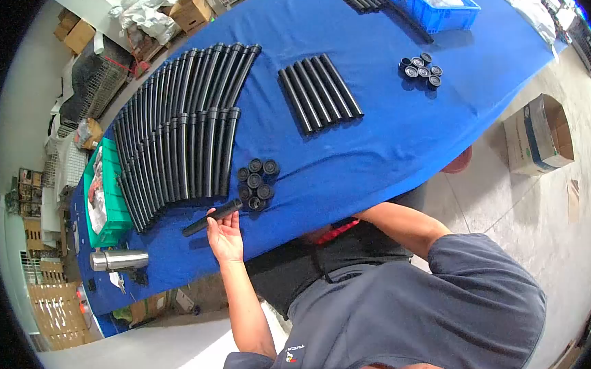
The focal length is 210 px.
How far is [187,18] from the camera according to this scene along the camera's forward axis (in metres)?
1.401

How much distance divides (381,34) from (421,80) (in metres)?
0.201

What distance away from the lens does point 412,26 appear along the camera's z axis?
0.437 meters

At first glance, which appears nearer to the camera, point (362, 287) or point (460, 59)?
point (362, 287)

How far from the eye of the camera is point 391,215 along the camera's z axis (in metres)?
0.393

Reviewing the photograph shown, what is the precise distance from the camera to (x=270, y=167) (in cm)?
47.8

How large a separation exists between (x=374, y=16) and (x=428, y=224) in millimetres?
644

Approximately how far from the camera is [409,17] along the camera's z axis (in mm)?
428

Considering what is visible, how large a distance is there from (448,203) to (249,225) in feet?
3.475

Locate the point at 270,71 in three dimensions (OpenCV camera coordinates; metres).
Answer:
(-0.076, -0.327, 0.542)

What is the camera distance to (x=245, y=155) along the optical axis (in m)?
0.528

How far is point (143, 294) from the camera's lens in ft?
1.996

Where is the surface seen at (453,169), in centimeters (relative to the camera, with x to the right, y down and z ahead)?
(73.4, -7.1, 76.9)

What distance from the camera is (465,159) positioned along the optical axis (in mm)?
732

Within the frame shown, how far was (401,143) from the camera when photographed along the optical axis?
0.428 m

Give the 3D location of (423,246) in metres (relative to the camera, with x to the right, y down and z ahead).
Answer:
(0.239, 0.117, 0.329)

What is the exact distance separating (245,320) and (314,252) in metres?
0.255

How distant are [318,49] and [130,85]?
9.538 feet

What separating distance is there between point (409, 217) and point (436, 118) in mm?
262
